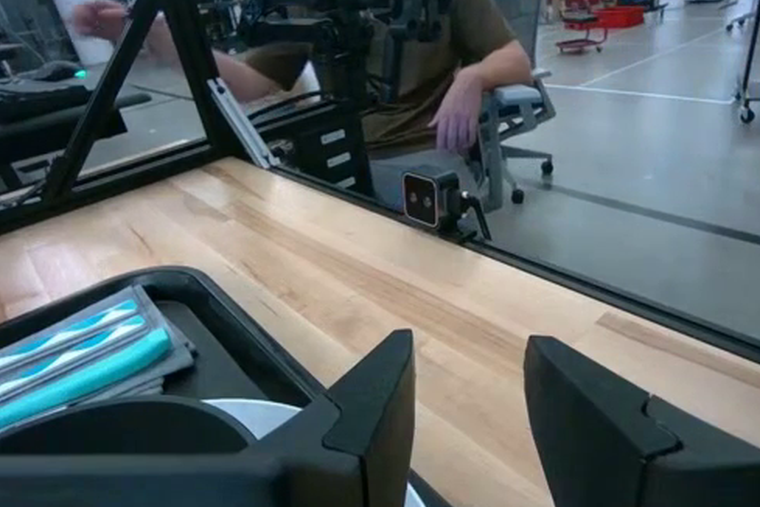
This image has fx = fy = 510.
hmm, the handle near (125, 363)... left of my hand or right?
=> Left
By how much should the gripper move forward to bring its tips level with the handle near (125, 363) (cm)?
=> ~16.2 centimetres
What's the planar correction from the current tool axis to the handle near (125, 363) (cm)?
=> Left by 18.8 centimetres and down by 10.1 centimetres
